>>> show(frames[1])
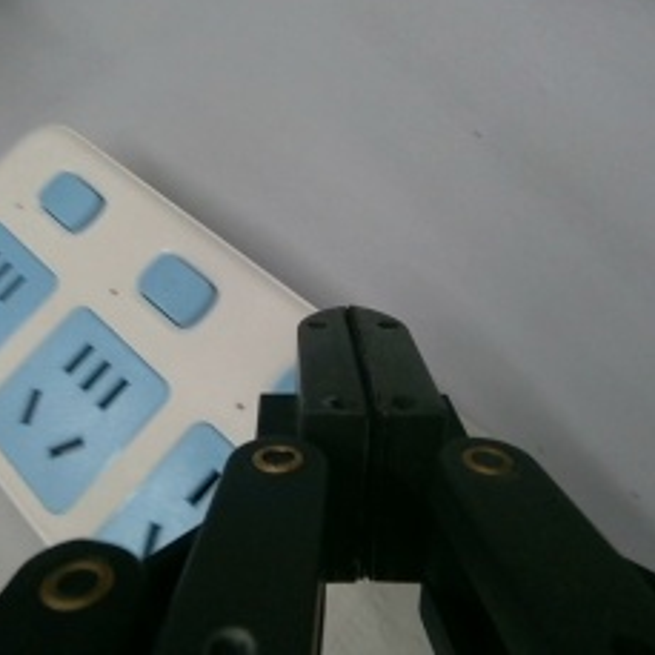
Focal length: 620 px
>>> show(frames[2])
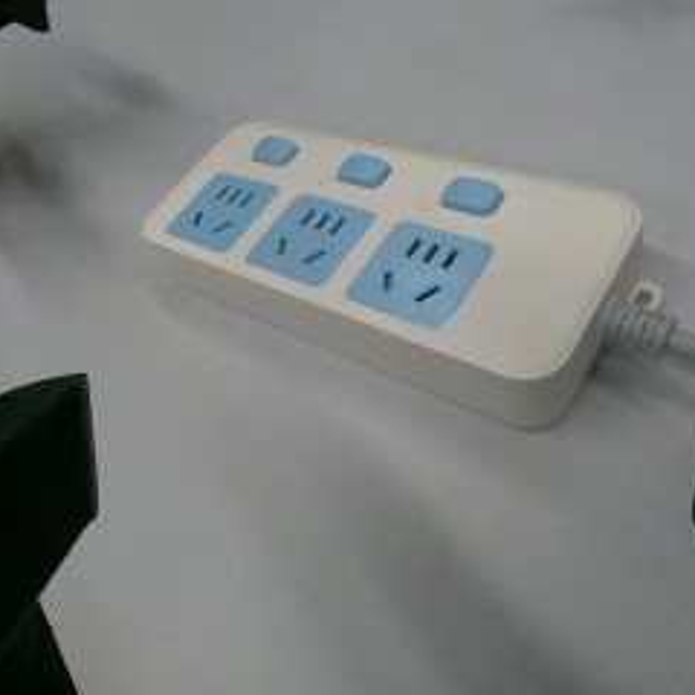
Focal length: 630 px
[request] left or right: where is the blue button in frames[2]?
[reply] right
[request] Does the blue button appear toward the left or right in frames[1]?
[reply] left
